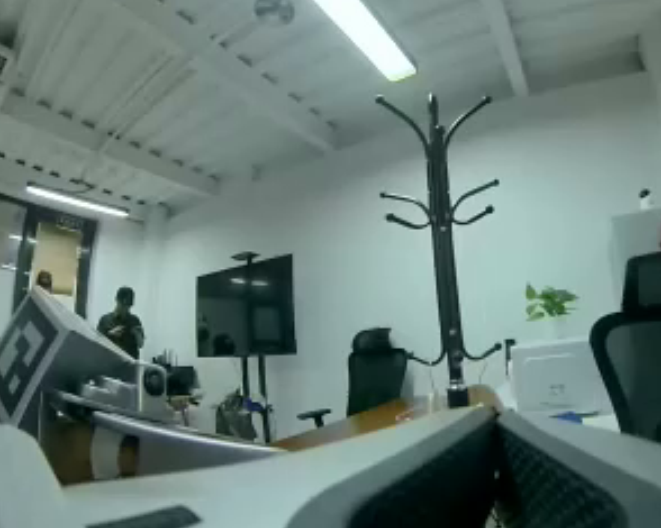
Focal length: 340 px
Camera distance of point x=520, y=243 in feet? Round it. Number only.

6

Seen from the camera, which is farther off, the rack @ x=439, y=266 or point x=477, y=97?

point x=477, y=97

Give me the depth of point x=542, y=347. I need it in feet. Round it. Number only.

3

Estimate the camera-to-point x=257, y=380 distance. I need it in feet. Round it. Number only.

10

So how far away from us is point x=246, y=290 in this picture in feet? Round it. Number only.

9

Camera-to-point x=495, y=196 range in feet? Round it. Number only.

6

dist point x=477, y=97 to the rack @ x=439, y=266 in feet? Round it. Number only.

7

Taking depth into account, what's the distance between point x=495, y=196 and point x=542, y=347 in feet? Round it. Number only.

4

